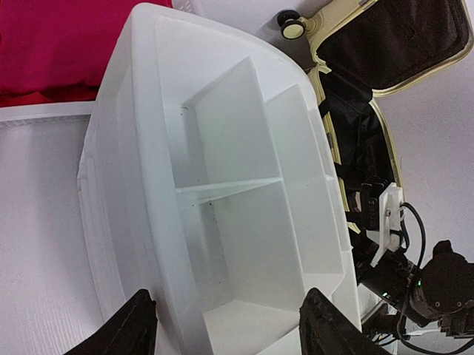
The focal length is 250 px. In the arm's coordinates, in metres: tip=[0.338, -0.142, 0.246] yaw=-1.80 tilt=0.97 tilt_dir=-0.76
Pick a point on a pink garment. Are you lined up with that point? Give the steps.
Pink garment: at (58, 42)
Spot straight below the gripper: (114, 270)
Gap right in the picture: about -0.125 m
Gap up in the picture: about 0.216 m
Picture right, in the arm's axes = (cos(yaw), sin(yaw)) = (cos(-1.80), sin(-1.80)) = (-0.227, -0.974)
Picture up, in the arm's axes = (-sin(yaw), cos(yaw)) = (0.974, -0.227)
Move = gap right * picture right + gap up * picture up = -0.125 * (-0.227, -0.974) + 0.216 * (0.974, -0.227) = (0.239, 0.073) m
Goal = tip + move = (0.338, -0.142) + (0.239, 0.073) = (0.577, -0.069) m
Length of the move = sqrt(0.239^2 + 0.073^2) = 0.250 m
Lined up (within 0.02 m)? 0.250 >= 0.02, so no
